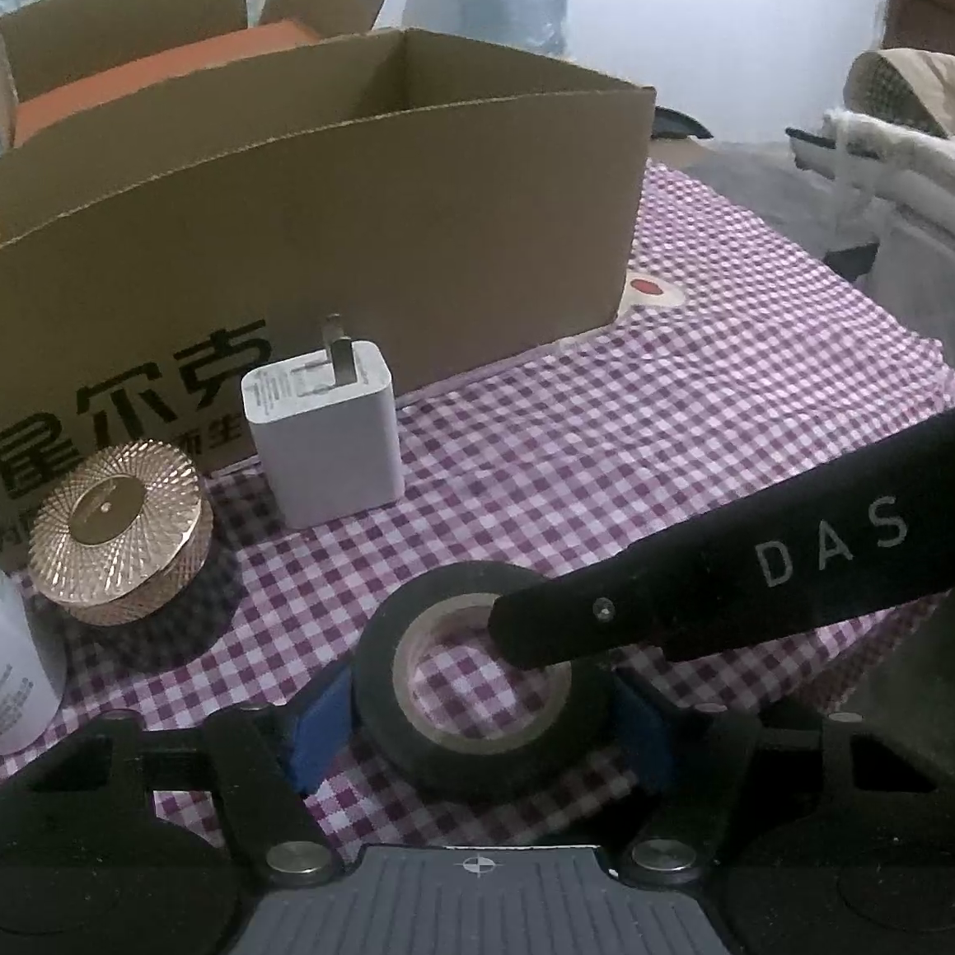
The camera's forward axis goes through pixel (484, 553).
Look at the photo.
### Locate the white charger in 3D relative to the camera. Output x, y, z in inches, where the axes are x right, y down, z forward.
(-1.7, -1.2, 6.2)

